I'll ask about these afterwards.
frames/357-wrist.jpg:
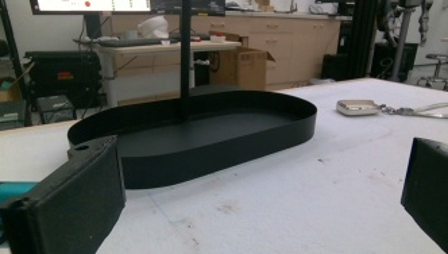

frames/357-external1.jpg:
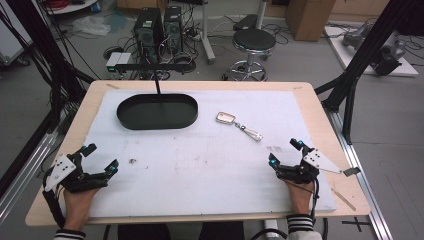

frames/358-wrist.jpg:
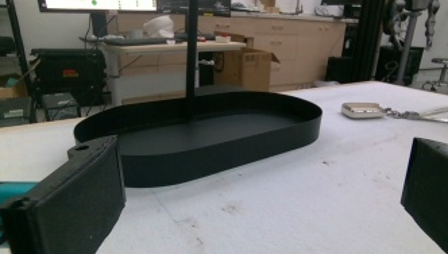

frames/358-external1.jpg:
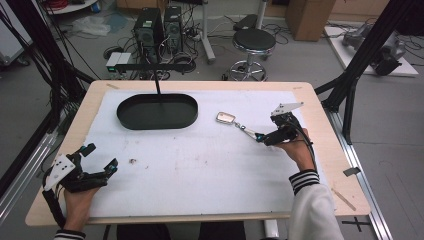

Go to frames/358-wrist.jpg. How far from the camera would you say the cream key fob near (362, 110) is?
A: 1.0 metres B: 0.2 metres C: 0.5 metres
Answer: C
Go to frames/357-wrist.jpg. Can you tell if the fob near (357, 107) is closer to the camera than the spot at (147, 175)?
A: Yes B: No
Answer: B
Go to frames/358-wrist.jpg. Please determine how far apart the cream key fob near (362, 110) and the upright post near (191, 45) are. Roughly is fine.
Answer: 0.3 metres.
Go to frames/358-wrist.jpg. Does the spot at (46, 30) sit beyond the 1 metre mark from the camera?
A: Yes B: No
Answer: A
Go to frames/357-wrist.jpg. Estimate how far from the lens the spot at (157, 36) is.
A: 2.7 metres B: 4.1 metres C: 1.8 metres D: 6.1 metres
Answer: C
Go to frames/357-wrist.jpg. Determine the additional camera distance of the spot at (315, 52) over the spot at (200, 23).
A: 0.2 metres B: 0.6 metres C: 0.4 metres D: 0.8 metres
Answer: D
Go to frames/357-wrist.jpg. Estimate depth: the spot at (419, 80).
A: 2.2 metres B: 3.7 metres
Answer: B
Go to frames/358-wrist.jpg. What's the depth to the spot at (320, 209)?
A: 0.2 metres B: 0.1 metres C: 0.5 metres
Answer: A
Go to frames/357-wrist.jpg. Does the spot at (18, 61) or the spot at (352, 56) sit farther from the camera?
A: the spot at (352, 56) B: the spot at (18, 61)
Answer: B
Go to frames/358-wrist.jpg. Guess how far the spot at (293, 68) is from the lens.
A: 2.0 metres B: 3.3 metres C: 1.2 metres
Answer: B
